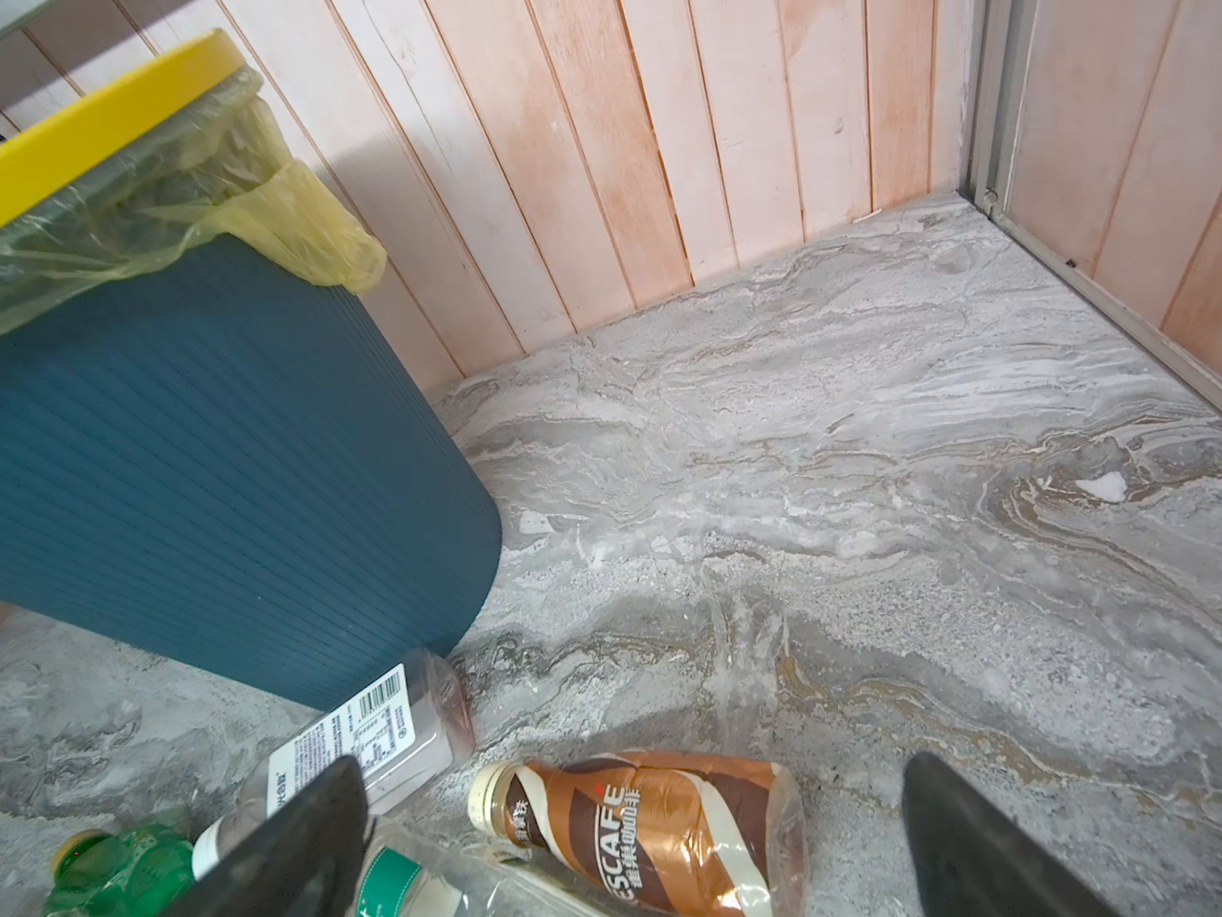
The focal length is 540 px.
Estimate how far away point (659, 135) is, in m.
0.486
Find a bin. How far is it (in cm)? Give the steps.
Position in the image: (182, 466)
Edge pixels: (16, 137), (268, 690)
Size in pixels = sqrt((268 - 16)^2 + (690 - 137)^2) = 608 px
Real size ≈ 27.5 cm
Distance from the camera = focal length * real size / size in pixels = 540 * 27.5 / 608 = 24.4 cm
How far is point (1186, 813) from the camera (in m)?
0.211
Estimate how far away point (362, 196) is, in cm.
49.9
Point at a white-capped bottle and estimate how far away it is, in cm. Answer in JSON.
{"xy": [403, 725], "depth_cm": 30.7}
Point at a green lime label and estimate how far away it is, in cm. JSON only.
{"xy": [392, 870], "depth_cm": 25.6}
